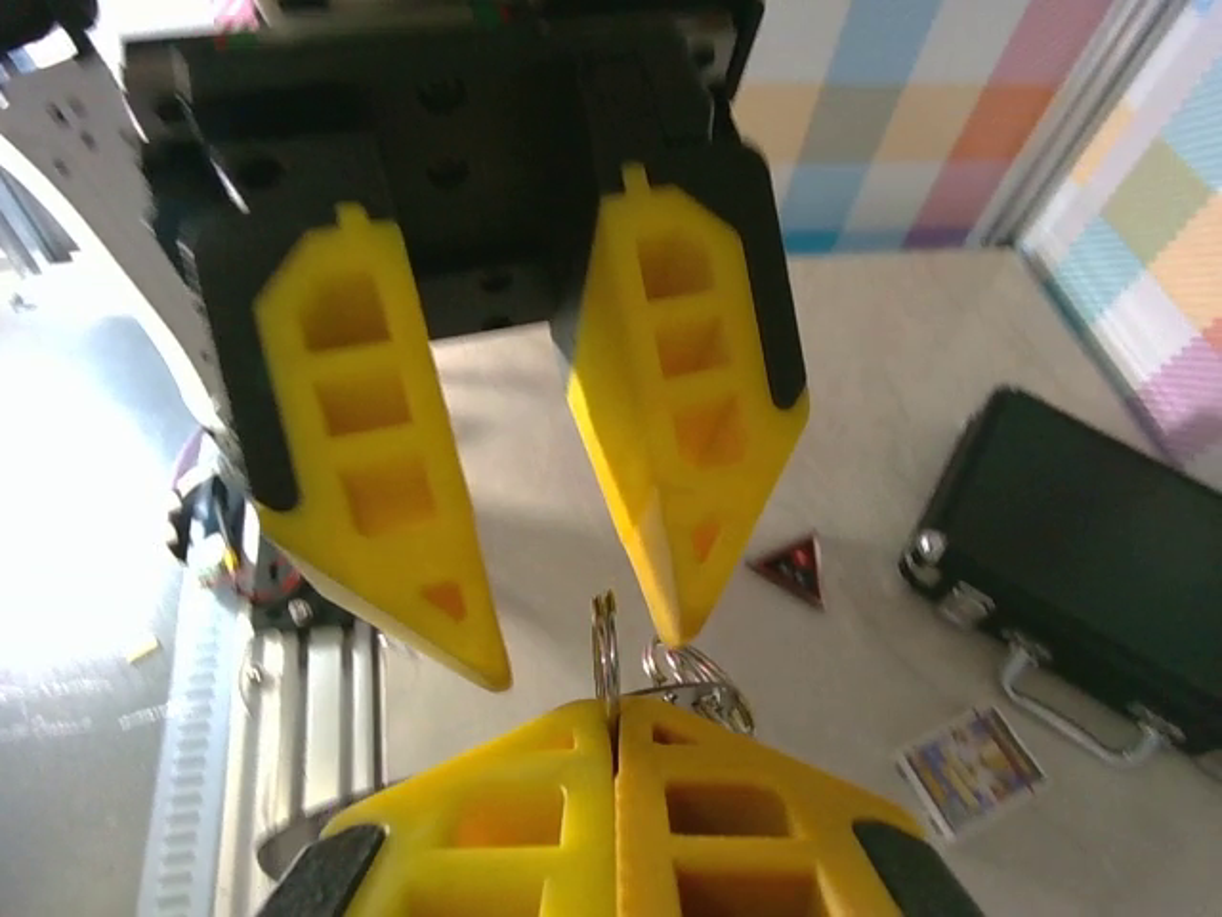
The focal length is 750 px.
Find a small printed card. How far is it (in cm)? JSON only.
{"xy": [969, 768], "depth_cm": 50.0}
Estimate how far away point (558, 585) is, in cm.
56.6
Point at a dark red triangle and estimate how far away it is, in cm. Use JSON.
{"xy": [791, 568], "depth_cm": 58.8}
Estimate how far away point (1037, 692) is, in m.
0.550
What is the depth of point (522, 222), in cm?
13.3
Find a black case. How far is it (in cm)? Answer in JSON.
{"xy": [1058, 543], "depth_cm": 55.0}
